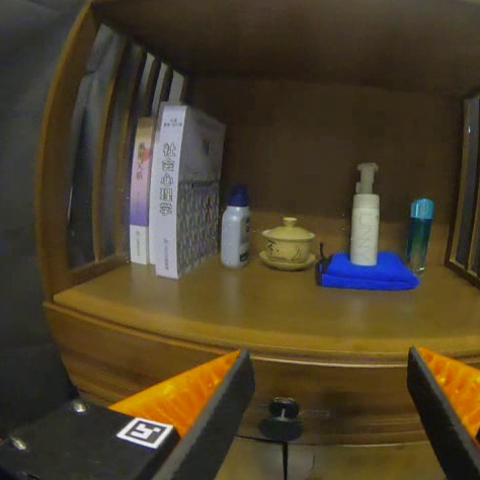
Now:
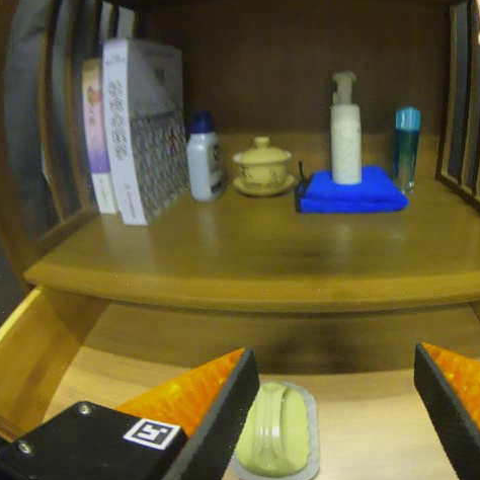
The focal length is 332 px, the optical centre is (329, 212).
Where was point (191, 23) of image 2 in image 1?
[236, 102]
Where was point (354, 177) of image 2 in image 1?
[370, 260]
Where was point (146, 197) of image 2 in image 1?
[180, 254]
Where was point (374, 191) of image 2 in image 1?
[388, 272]
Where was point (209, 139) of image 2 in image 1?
[242, 212]
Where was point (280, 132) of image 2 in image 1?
[304, 215]
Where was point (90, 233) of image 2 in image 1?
[119, 277]
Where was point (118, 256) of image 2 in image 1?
[147, 299]
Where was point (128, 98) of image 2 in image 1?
[179, 161]
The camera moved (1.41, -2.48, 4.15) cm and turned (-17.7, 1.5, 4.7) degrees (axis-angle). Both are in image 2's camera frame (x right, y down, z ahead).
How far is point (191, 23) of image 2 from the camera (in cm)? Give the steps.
Same point in image 1: (236, 102)
Lens distortion: too large to triangulate
Depth by eye ≈ 42.7 cm
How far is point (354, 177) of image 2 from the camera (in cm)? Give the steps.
Same point in image 1: (370, 260)
Lens distortion: too large to triangulate
Depth by eye ≈ 45.9 cm
